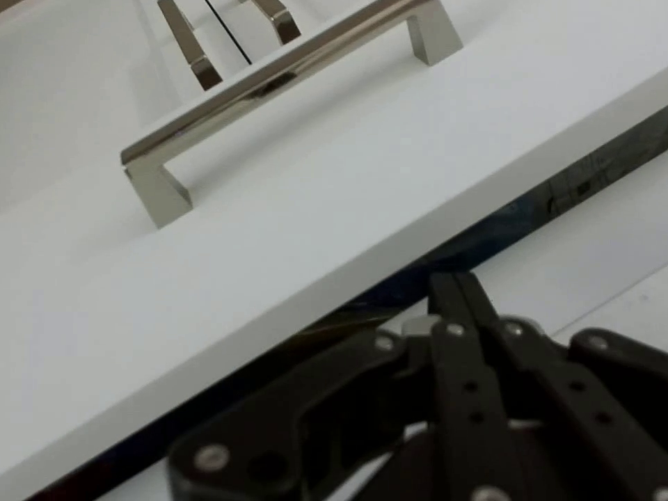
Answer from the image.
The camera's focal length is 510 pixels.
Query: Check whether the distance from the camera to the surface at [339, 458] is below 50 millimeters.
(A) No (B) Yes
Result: (A)
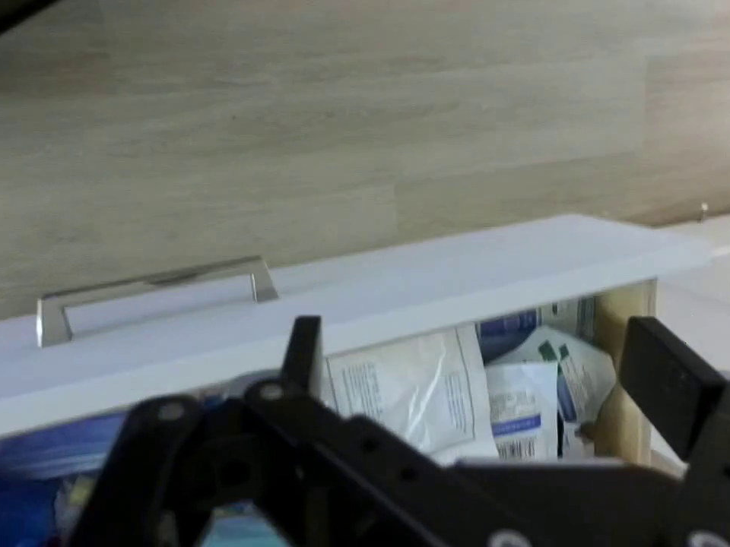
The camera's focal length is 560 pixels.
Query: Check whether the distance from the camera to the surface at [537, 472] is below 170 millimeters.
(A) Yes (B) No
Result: (A)
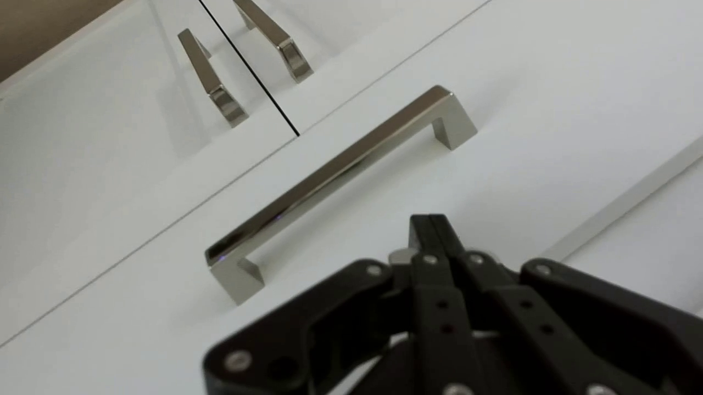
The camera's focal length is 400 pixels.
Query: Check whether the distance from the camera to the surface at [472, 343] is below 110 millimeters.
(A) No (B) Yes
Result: (B)
